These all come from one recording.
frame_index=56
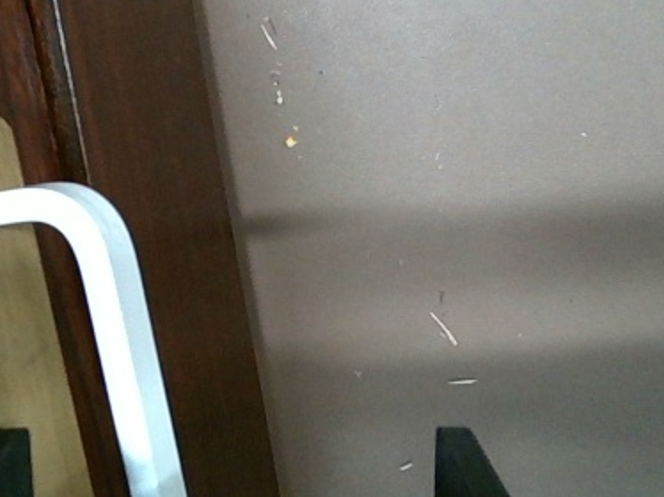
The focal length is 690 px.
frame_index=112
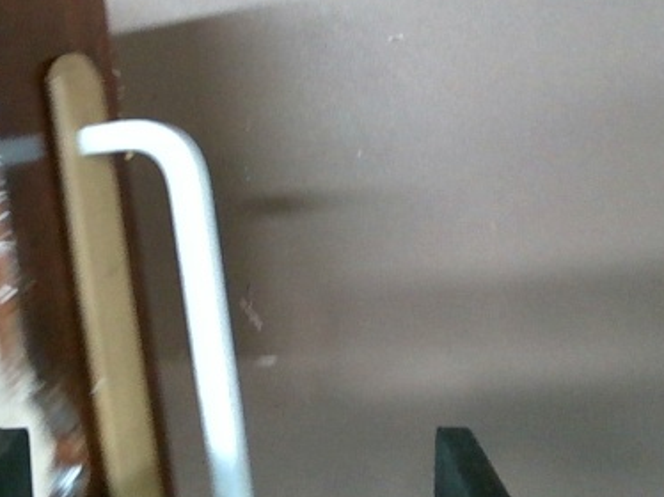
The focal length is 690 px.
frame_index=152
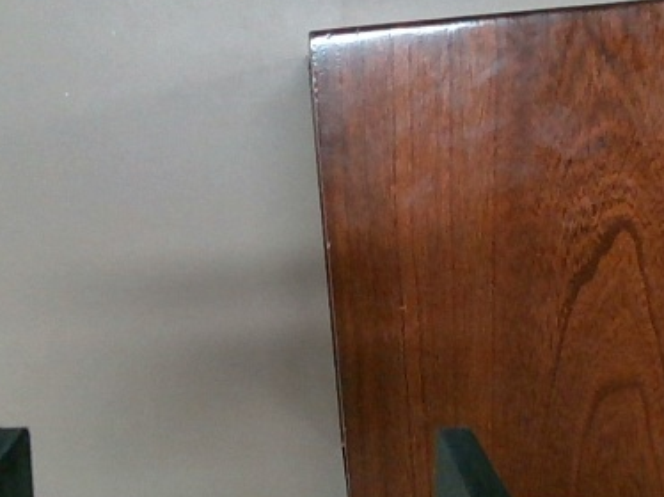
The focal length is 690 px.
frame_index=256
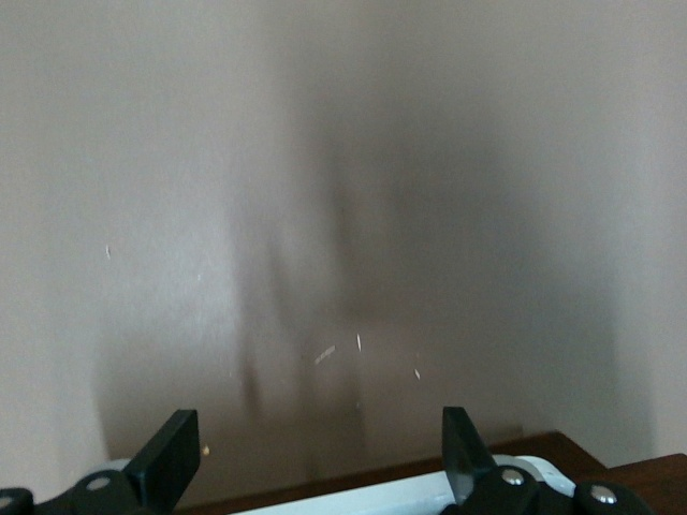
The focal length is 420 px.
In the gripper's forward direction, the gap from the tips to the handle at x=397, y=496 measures 1.9 cm.
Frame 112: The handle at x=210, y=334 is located 2.6 cm from the end effector's fingertips.
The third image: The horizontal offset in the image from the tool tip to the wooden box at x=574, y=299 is 17.0 cm to the right.
